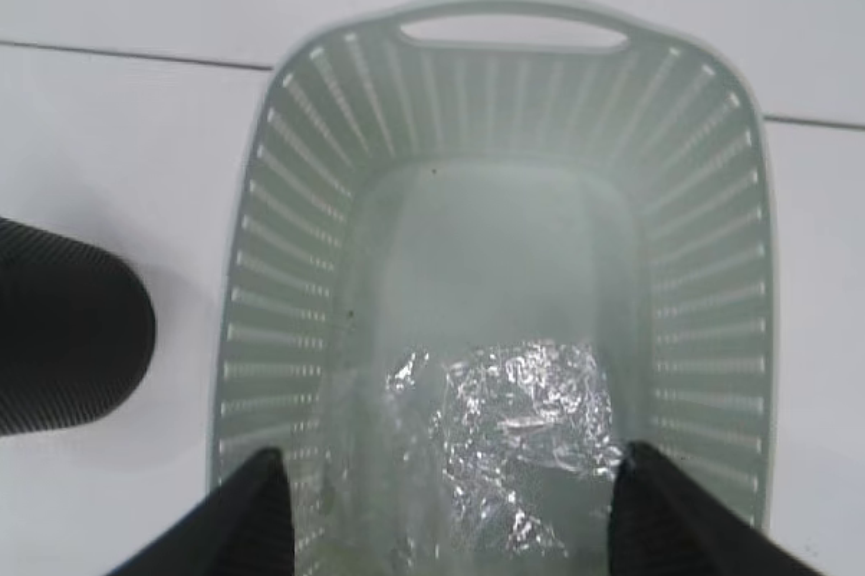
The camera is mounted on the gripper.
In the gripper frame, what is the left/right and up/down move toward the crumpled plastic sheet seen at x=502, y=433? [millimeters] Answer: right 24 millimeters; down 85 millimeters
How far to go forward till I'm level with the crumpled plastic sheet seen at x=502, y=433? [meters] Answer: 0.137 meters
